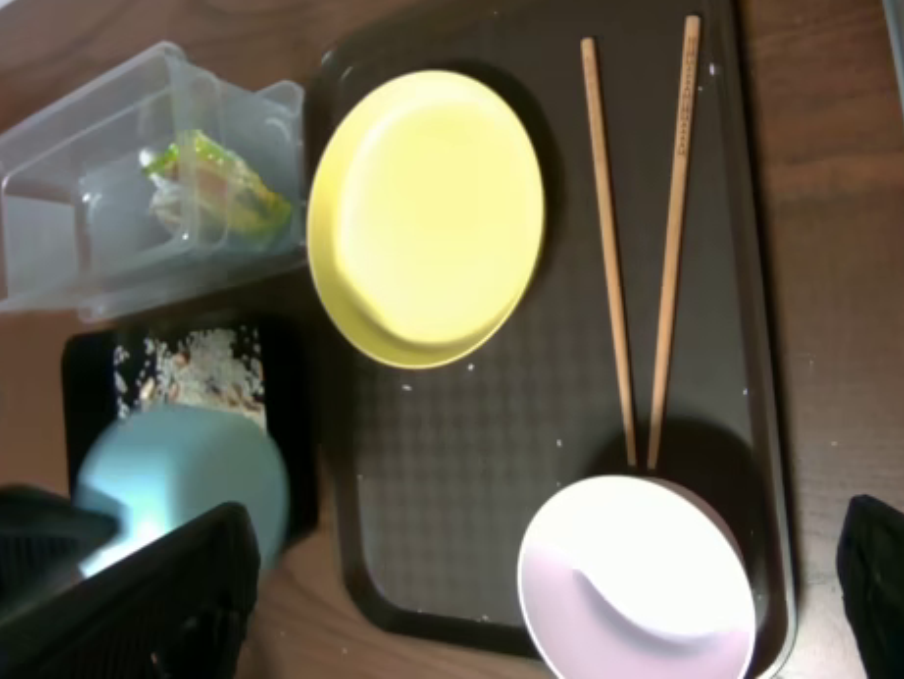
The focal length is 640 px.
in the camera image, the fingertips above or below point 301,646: above
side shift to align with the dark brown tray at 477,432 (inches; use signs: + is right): -1.5
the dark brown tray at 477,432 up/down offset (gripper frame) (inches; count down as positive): 6.2
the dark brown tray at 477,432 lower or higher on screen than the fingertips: higher
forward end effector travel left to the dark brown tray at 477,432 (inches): 10.3
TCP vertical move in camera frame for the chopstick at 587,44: up
